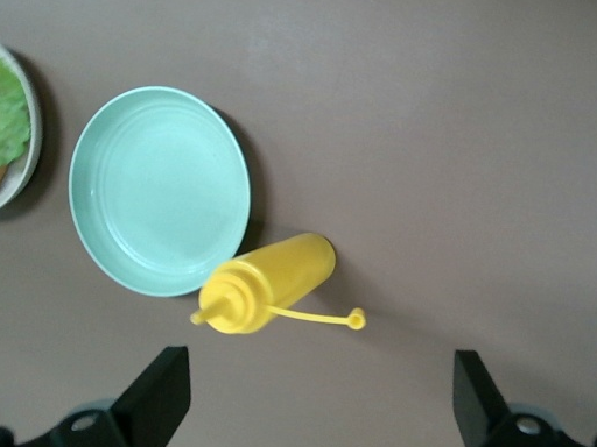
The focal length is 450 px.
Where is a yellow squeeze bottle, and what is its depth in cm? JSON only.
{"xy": [252, 289], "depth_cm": 27.1}
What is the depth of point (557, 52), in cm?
35.6
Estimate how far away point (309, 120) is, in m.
0.410
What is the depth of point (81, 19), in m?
0.463
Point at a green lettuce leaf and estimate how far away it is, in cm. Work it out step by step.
Position in the image: (4, 108)
Edge pixels: (4, 64), (4, 164)
Apparent size = 164 - 64 = 100 px
Real size ≈ 10.2 cm
Distance from the camera = focal length × real size / apparent size = 450 × 10.2 / 100 = 45.9 cm
